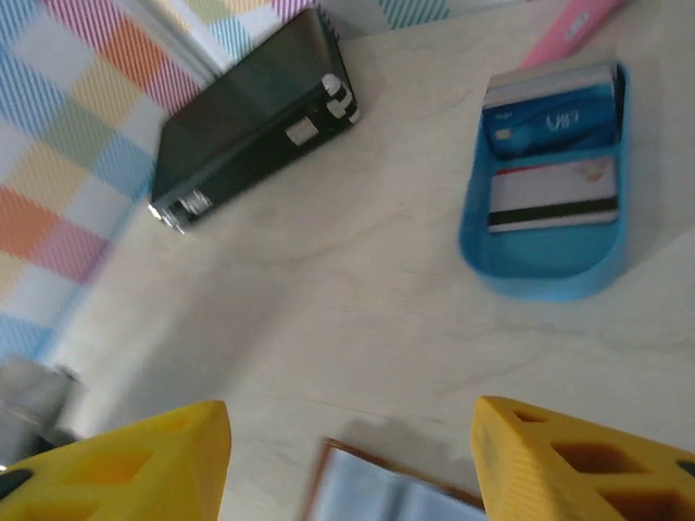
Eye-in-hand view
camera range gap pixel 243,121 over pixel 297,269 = 0.07 m
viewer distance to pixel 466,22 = 0.48 m
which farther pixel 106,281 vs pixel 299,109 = pixel 106,281
